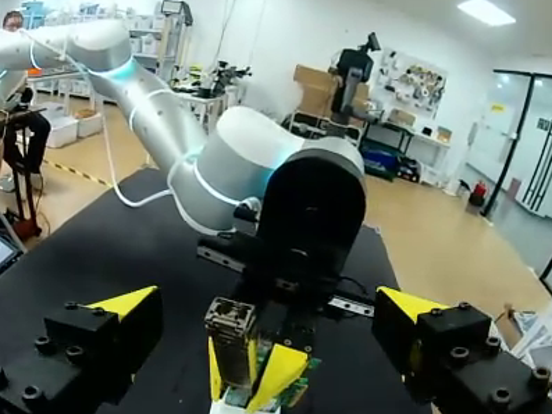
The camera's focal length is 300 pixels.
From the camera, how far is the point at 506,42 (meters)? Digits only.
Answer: 2.70
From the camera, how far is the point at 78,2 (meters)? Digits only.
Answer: 3.35
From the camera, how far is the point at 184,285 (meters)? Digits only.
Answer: 0.44
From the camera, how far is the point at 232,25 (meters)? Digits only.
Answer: 3.60
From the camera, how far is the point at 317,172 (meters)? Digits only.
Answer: 0.19
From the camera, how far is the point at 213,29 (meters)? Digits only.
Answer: 3.64
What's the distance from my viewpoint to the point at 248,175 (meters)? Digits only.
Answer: 0.34
